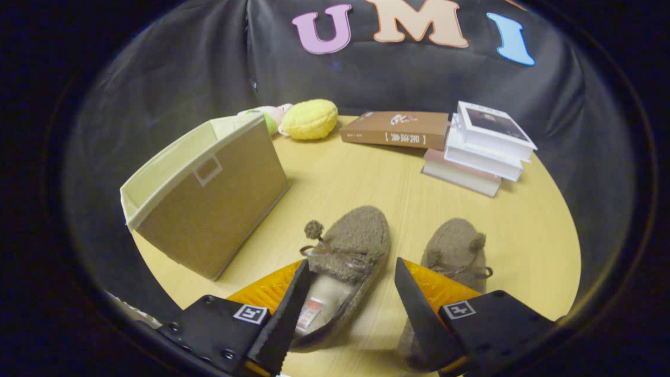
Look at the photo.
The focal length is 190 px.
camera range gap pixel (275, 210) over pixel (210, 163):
0.145 meters
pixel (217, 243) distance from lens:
0.250 meters
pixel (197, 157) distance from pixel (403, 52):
0.736 meters
